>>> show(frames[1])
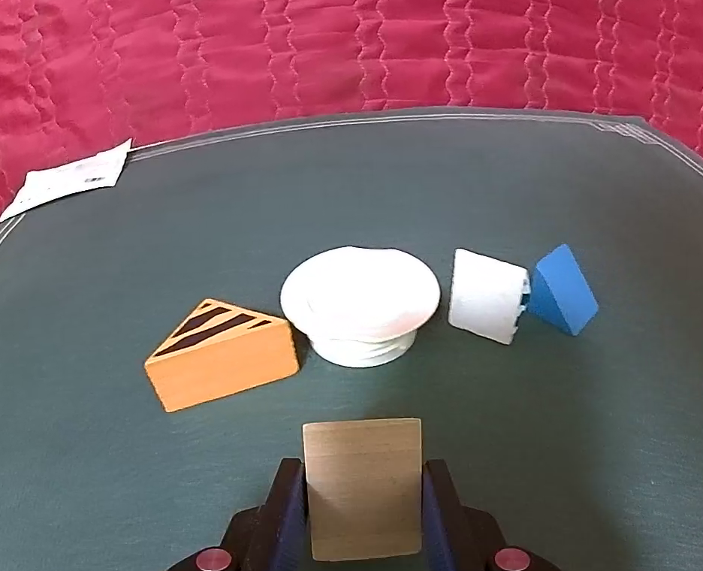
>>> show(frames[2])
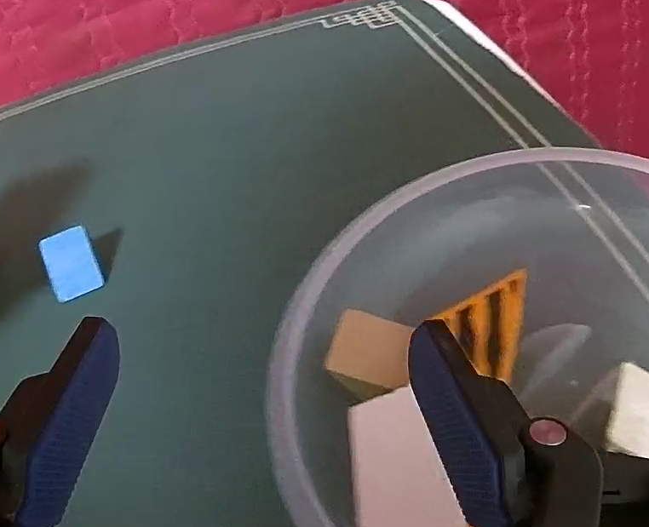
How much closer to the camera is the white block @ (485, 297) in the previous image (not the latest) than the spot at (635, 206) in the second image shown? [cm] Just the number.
4.5

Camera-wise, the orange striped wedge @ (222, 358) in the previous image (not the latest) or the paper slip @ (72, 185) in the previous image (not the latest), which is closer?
orange striped wedge

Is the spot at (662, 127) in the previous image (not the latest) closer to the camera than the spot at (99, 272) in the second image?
No

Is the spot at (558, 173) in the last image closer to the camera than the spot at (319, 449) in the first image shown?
No

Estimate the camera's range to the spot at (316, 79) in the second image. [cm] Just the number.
41.3

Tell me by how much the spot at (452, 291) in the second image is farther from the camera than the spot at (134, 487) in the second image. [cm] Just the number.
4.3

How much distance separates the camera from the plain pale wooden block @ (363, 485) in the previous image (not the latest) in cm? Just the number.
10.7

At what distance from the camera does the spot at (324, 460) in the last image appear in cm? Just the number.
16.7

